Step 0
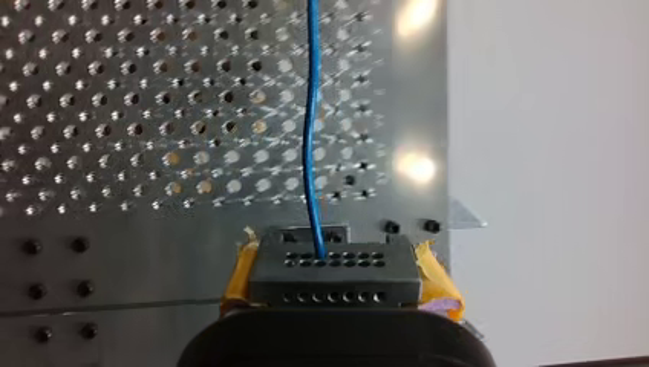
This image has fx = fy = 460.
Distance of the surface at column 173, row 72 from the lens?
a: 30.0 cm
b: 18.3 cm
a
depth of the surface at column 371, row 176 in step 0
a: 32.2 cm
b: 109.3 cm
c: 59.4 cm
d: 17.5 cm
a
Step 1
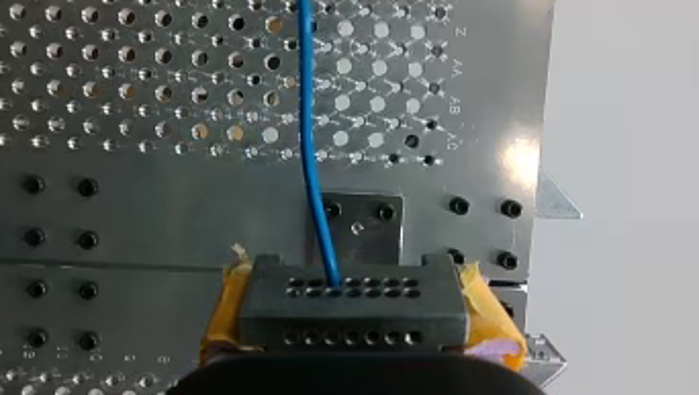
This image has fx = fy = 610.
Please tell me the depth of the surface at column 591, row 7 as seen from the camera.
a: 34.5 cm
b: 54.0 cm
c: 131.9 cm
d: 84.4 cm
a
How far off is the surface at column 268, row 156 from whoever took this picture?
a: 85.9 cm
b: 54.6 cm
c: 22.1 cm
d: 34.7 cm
d
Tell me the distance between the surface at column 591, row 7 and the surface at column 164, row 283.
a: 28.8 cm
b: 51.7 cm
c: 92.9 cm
a
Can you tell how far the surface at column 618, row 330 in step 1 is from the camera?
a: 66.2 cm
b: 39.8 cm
b
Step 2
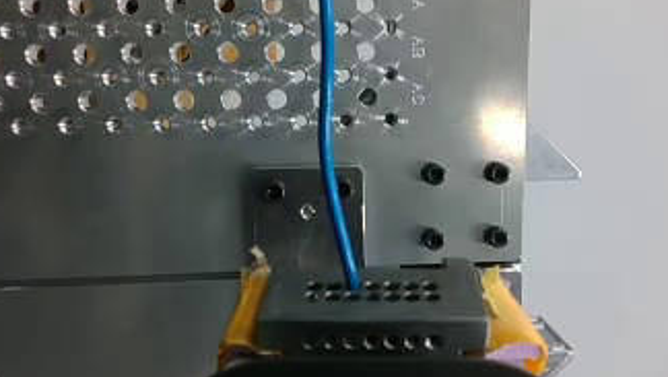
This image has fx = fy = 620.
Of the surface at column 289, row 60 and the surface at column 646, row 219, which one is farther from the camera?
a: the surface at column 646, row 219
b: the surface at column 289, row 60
a
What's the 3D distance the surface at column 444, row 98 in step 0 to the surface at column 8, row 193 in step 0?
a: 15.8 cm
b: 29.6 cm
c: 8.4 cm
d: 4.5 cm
b
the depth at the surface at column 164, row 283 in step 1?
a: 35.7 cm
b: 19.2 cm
a
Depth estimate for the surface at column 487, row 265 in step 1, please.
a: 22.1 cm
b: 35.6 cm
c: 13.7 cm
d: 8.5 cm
b
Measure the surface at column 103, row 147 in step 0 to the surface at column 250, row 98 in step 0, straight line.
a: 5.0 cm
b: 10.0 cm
b
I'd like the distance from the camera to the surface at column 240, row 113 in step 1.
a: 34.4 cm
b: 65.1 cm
a
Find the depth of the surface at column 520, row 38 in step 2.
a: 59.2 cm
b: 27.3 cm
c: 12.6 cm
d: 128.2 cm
b
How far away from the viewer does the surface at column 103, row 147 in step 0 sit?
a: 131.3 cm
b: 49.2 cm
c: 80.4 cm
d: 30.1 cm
d
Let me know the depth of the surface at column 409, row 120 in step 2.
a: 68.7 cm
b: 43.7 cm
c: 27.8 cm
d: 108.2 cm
c
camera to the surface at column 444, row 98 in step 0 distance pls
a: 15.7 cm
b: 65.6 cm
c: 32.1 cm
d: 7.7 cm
c
